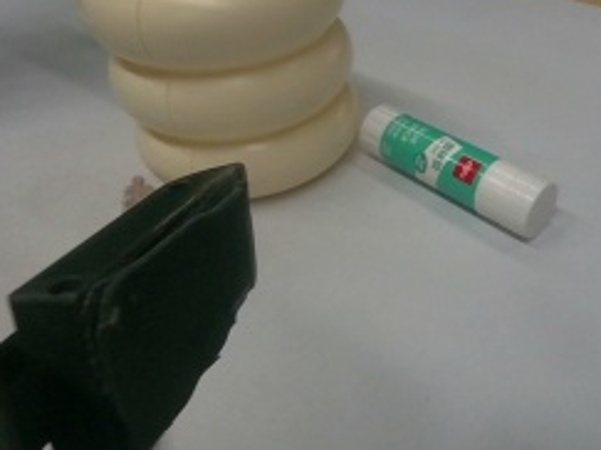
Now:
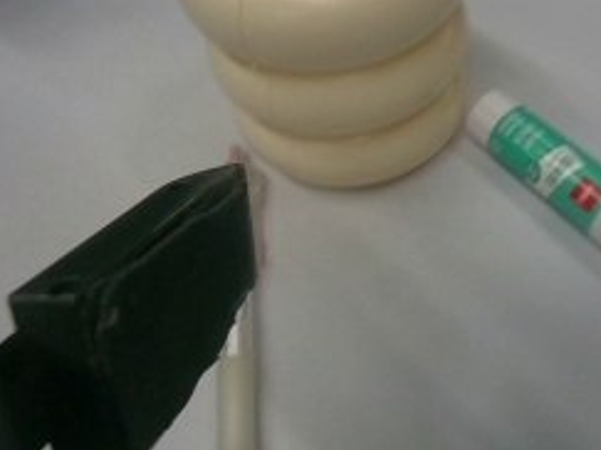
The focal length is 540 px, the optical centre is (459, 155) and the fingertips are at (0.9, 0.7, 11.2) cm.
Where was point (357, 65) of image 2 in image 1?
[248, 62]
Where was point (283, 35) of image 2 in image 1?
[177, 32]
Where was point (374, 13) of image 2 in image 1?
[260, 11]
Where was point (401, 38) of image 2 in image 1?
[286, 36]
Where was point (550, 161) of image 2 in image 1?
[433, 150]
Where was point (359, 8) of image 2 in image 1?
[246, 6]
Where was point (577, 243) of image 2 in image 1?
[468, 221]
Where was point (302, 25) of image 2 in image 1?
[195, 22]
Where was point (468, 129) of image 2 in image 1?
[362, 142]
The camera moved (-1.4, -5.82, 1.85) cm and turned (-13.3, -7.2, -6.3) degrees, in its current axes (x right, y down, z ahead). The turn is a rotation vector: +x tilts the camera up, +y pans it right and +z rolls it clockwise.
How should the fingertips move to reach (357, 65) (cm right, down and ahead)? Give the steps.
Match in image 1: (248, 62)
Lens distortion: small
Corrected for the turn = (248, 62) rotated by (13.3, 7.2, 6.3) degrees = (329, -89)
Parallax in y = -89 − 65 = -154 px
Pixels from centre = -89 − 155 = -244 px
Depth = (focal length × move down − pixels from centre × move ahead) / parallax = (540 × (-5.82) − (-244) × 1.85) / (-154) = (-3142.8 − (-451.4)) / (-154) = -2691.4 / (-154) = 17.5 cm
Right of the camera = (x − centre x) × depth / focal length = (357 − 459) × 17.5 / 540 = -3.3 cm
Down from the camera = (y − centre y) × depth / focal length = (65 − 155) × 17.5 / 540 = -2.9 cm
From the fingertips = (right, down, depth) − fingertips = (-3.3, -2.9, 17.5) − (0.9, 0.7, 11.2) = (-4.2, -3.6, 6.3) cm
Between the fingers? no
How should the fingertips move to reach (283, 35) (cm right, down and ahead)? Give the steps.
Match in image 1: (177, 32)
Lens distortion: small
Corrected for the turn = (177, 32) rotated by (13.3, 7.2, 6.3) degrees = (260, -127)
Parallax in y = -127 − 35 = -162 px
Pixels from centre = -127 − 155 = -282 px
Depth = (focal length × move down − pixels from centre × move ahead) / parallax = (540 × (-5.82) − (-282) × 1.85) / (-162) = (-3142.8 − (-521.7)) / (-162) = -2621.1 / (-162) = 16.2 cm
Right of the camera = (x − centre x) × depth / focal length = (283 − 459) × 16.2 / 540 = -5.3 cm
Down from the camera = (y − centre y) × depth / focal length = (35 − 155) × 16.2 / 540 = -3.6 cm
From the fingertips = (right, down, depth) − fingertips = (-5.3, -3.6, 16.2) − (0.9, 0.7, 11.2) = (-6.2, -4.3, 5.0) cm
Between the fingers? no
